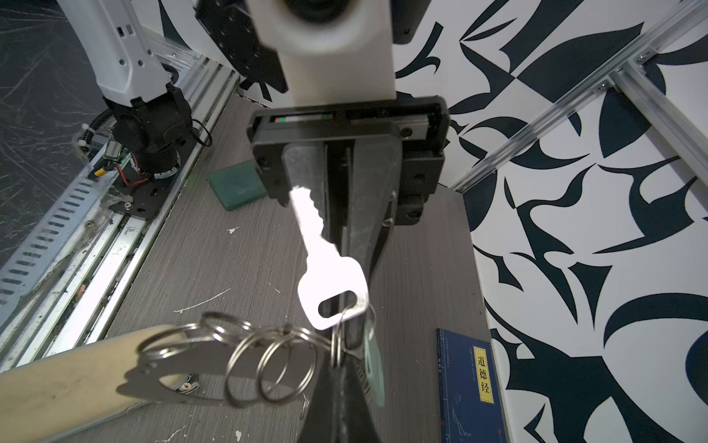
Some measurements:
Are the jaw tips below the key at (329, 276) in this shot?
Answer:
yes
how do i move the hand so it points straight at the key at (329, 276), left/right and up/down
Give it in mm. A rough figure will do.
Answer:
left 2mm, up 25mm
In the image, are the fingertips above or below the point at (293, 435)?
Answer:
above
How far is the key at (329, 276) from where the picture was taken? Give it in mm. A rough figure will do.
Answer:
100mm
